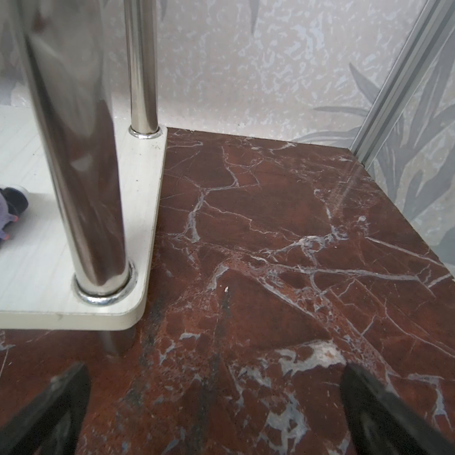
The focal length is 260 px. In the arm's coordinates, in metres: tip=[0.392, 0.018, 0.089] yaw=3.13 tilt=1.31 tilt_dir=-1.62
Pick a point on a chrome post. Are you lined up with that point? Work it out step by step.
Chrome post: at (77, 157)
Where the gripper would land if it went straight down: (191, 433)
Gap right in the image ≈ -0.046 m
Gap up in the image ≈ 0.034 m
Image right, in the arm's axes = (cos(yaw), sin(yaw)) = (cos(3.13), sin(3.13)) = (-1.000, 0.012)
Image up, in the arm's axes = (-sin(yaw), cos(yaw)) = (-0.012, -1.000)
Move = gap right × image right + gap up × image up = -0.046 × (-1.000, 0.012) + 0.034 × (-0.012, -1.000) = (0.046, -0.035) m
Goal = tip + move = (0.392, 0.018) + (0.046, -0.035) = (0.438, -0.017) m
Distance to move = √(0.046² + (-0.035)²) = 0.058 m
Lined up (within 0.02 m)? 0.058 ≥ 0.02, so no
